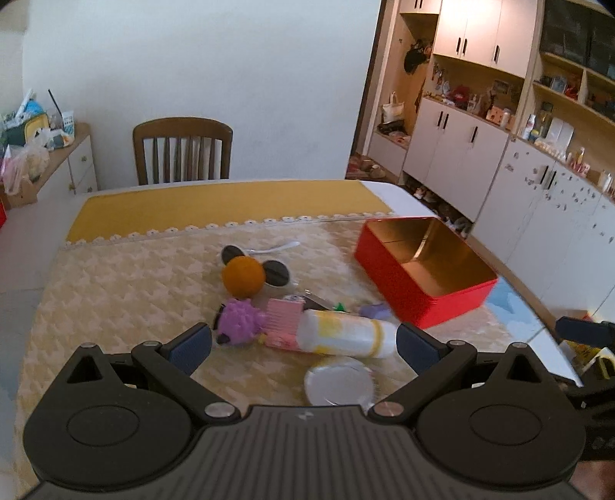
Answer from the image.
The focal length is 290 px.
Compare the depth of the white spoon at (270, 250) and the open red tin box at (423, 296). Which is farther? Return JSON. Answer: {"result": "white spoon"}
How far does the pink block at (282, 315) sit from the wooden chair at (182, 152) in cm? Return JSON. Answer: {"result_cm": 105.7}
Judging by depth only, is the wooden chair at (182, 152) nearer to the viewer than the purple spiky ball at (238, 321)? Return JSON. Answer: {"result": false}
camera to the spot at (126, 162) distance pls
Use cm. Return JSON. Answer: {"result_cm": 103.4}
What distance is there between the open red tin box at (423, 296) and the purple spiky ball at (238, 321) in cm? Return JSON. Answer: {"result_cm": 21.8}
Can you tell me which is farther away, the pink block at (282, 315) or the round silver tin at (340, 384)? Return JSON. Answer: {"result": "pink block"}
What's the z-distance of the orange ball at (243, 277) from the camera in cm? Return JSON. Answer: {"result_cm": 34.0}
Camera distance of the spot at (114, 235) in cm? Return JSON. Answer: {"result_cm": 41.4}
